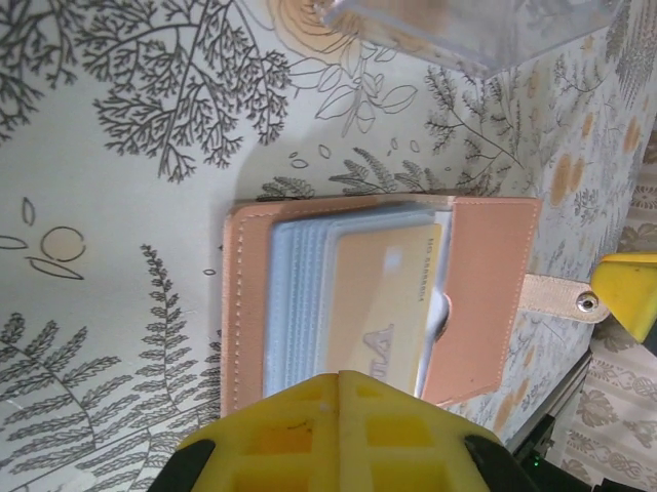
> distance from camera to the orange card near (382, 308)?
Roughly 13.5 centimetres
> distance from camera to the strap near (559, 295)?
Roughly 20.9 centimetres
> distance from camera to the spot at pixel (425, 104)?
Roughly 15.2 centimetres
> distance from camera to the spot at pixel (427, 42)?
Roughly 14.1 centimetres
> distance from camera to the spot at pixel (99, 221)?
Roughly 8.2 centimetres
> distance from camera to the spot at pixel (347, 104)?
Roughly 12.3 centimetres
